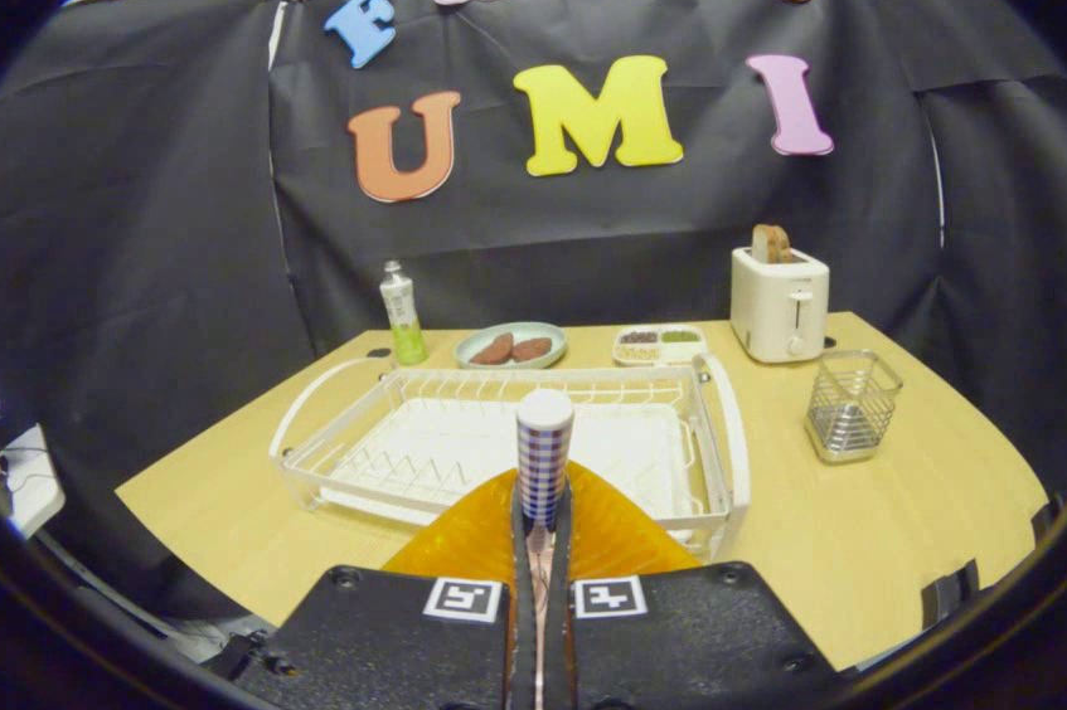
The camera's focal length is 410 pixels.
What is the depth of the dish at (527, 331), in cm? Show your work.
True size ~ 20.7 cm
Opposite edges: (455, 347), (565, 343)
Size in the image = sqrt((565 - 455)**2 + (347 - 343)**2) = 110 px
Depth = focal length * true size / size in the image = 410 * 20.7 / 110 = 77.2 cm
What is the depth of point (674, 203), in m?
0.82
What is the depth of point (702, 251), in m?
0.83
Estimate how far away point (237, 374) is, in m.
0.81
